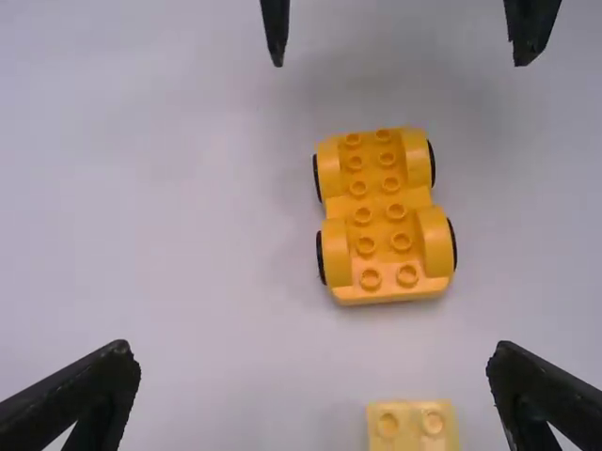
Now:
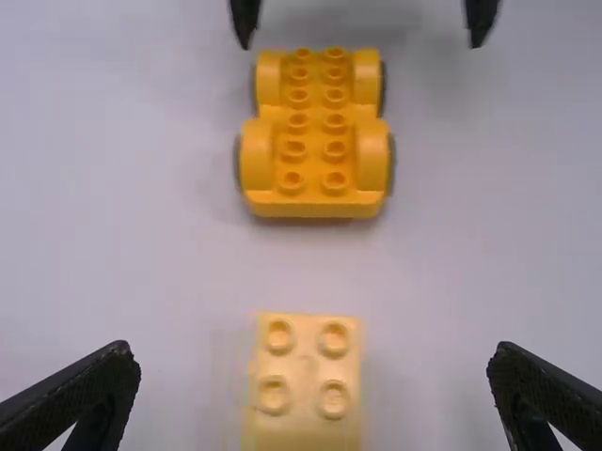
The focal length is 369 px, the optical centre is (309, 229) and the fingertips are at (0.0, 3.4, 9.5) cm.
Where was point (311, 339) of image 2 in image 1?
[414, 425]
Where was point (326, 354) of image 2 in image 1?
[429, 435]
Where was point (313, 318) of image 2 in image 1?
[413, 407]
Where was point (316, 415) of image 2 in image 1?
out of view
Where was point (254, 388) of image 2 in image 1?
out of view
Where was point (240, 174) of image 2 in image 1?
[323, 272]
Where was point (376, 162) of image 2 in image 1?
[442, 253]
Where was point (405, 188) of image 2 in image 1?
[465, 262]
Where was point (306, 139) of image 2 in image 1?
[373, 232]
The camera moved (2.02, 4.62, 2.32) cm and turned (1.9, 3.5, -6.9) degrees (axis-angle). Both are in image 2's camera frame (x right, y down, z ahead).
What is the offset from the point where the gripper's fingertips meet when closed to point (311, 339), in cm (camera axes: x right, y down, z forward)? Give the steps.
Same point in image 1: (414, 425)
Lens distortion: small
Corrected for the turn = (414, 425) rotated by (-1.9, -3.5, 6.9) degrees = (367, 448)
Parallax in y = 448 − 339 = 109 px
Pixels from centre = 448 − 229 = 219 px
Depth = (focal length × move down − pixels from centre × move ahead) / parallax = (369 × 4.62 − 219 × 2.32) / 109 = (1704.78 − 508.08) / 109 = 1196.7 / 109 = 11.0 cm
Right of the camera = (x − centre x) × depth / focal length = (311 − 309) × 11.0 / 369 = 0.1 cm
Down from the camera = (y − centre y) × depth / focal length = (339 − 229) × 11.0 / 369 = 3.3 cm
From the fingertips = (right, down, depth) − fingertips = (0.1, 3.3, 11.0) − (0.0, 3.4, 9.5) = (0.1, -0.1, 1.5) cm
Between the fingers? maybe
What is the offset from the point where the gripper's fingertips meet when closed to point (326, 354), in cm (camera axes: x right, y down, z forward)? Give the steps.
Same point in image 1: (429, 435)
Lens distortion: small
Corrected for the turn = (429, 435) rotated by (-1.9, -3.5, 6.9) degrees = (380, 460)
Parallax in y = 460 − 354 = 106 px
Pixels from centre = 460 − 229 = 231 px
Depth = (focal length × move down − pixels from centre × move ahead) / parallax = (369 × 4.62 − 231 × 2.32) / 106 = (1704.78 − 535.92) / 106 = 1168.86 / 106 = 11.0 cm
Right of the camera = (x − centre x) × depth / focal length = (326 − 309) × 11.0 / 369 = 0.5 cm
Down from the camera = (y − centre y) × depth / focal length = (354 − 229) × 11.0 / 369 = 3.7 cm
From the fingertips = (right, down, depth) − fingertips = (0.5, 3.7, 11.0) − (0.0, 3.4, 9.5) = (0.5, 0.3, 1.5) cm
Between the fingers? maybe
